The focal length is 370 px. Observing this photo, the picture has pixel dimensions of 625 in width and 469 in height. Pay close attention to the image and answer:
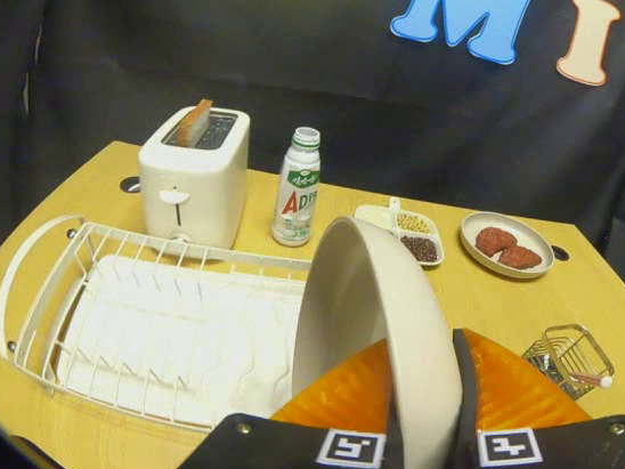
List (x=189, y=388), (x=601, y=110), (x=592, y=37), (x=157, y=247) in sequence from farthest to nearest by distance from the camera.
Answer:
1. (x=601, y=110)
2. (x=592, y=37)
3. (x=157, y=247)
4. (x=189, y=388)

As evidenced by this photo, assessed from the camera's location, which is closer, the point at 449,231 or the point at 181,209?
the point at 181,209

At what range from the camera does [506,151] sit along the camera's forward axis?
2.815ft

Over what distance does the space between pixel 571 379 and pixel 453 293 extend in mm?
239

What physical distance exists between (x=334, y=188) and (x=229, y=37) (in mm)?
426

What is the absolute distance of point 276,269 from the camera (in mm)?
504

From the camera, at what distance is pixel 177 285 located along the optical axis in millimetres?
452

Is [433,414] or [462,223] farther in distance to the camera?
[462,223]

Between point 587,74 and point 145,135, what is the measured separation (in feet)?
3.788

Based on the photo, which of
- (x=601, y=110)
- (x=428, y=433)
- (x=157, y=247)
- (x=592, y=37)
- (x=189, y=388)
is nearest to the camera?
(x=428, y=433)

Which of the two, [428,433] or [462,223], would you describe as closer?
[428,433]

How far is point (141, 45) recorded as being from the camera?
2.105 feet

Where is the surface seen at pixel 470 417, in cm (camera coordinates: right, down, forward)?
(3.5, 5.6, 8.0)

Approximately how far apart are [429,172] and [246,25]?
596mm

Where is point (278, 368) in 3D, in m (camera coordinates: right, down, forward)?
(-0.046, 0.164, 0.384)

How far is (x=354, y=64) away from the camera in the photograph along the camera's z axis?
72.4 centimetres

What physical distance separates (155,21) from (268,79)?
0.307 meters

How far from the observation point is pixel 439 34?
0.686m

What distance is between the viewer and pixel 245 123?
0.528 m

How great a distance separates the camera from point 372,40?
0.691m

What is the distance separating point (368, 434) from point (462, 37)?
891 millimetres

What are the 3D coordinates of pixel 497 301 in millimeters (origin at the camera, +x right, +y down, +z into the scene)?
(277, 128, 521)

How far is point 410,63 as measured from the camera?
2.383 ft
